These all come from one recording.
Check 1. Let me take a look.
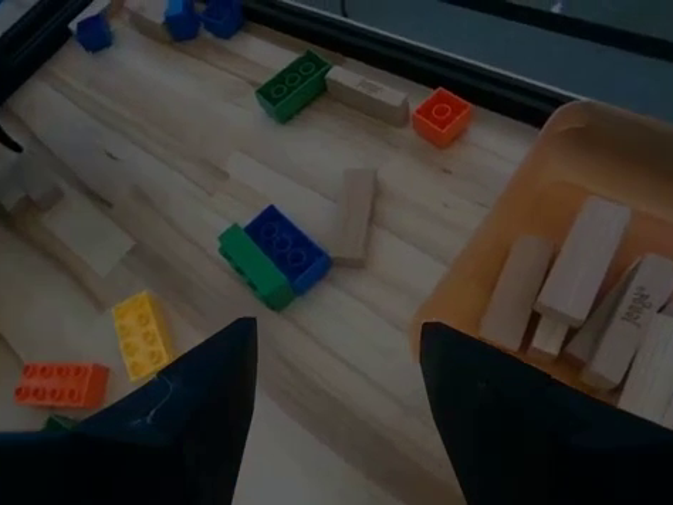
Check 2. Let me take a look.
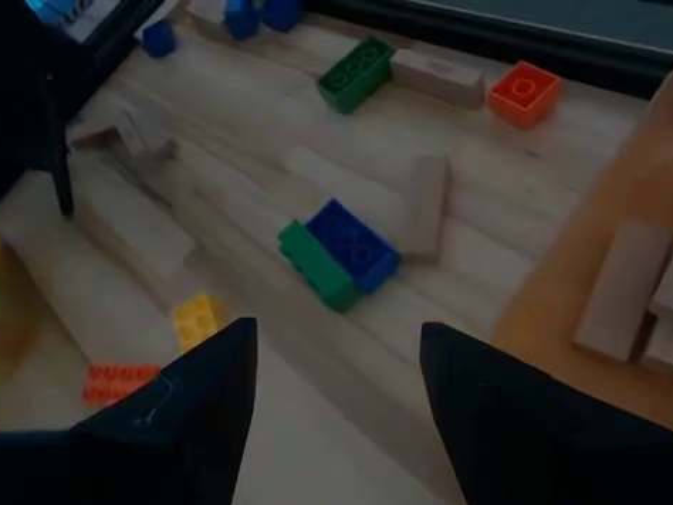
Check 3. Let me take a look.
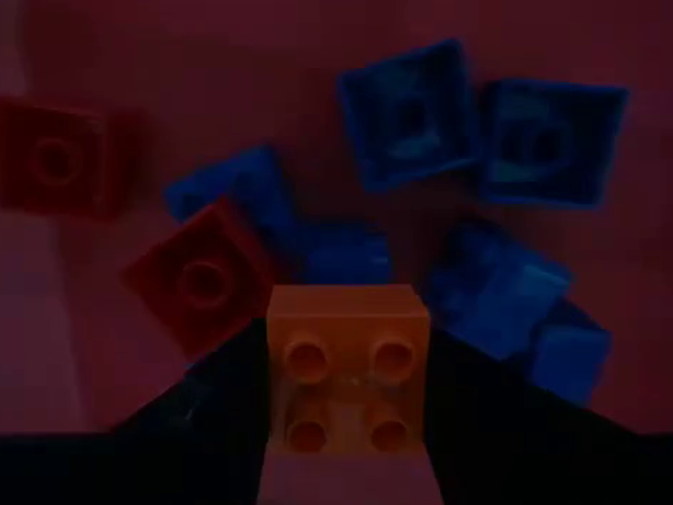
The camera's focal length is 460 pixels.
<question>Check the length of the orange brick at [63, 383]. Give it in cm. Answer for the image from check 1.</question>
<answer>6.7 cm or so.</answer>
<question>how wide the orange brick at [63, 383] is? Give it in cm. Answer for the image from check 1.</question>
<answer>That'd be about 3.2 cm.</answer>
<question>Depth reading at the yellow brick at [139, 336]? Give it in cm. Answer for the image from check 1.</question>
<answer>Around 33.7 cm.</answer>
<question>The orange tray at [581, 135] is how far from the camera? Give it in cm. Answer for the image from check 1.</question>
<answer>29.1 cm from the camera.</answer>
